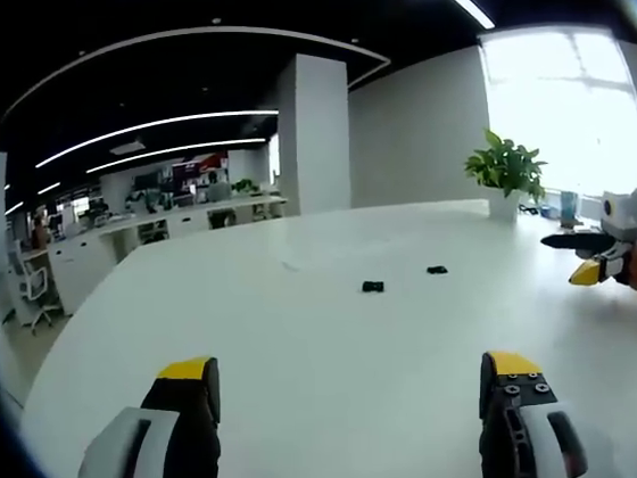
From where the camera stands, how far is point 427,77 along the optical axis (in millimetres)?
2259

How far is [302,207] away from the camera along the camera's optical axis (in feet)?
8.80

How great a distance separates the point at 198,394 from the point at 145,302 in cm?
31.8

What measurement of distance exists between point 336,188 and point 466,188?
1.51 metres

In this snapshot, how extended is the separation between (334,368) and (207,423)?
129 mm

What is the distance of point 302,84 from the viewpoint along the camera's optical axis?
2.46 meters

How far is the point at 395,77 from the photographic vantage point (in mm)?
2686

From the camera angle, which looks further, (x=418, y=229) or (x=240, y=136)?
(x=240, y=136)

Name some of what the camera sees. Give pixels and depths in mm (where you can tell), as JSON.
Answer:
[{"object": "potted green plant", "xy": [505, 172], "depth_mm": 672}, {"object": "bright window", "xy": [567, 104]}, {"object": "square white pillar", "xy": [313, 134], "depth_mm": 2623}, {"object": "plain white wall", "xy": [419, 133], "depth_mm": 2568}, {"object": "broad white table", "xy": [345, 360], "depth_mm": 178}]

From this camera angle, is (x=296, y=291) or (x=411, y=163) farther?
(x=411, y=163)

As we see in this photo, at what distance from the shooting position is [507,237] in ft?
1.62

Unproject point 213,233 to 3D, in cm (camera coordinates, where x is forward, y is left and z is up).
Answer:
(78.7, 36.9, 2.0)

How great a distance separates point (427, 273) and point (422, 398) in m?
0.24

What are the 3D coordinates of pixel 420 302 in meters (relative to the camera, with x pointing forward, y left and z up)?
(0.261, -0.120, -0.075)

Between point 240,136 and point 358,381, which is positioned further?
point 240,136

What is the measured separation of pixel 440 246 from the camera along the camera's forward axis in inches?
18.32

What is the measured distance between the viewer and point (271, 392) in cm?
14.7

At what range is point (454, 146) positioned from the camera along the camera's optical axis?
7.155ft
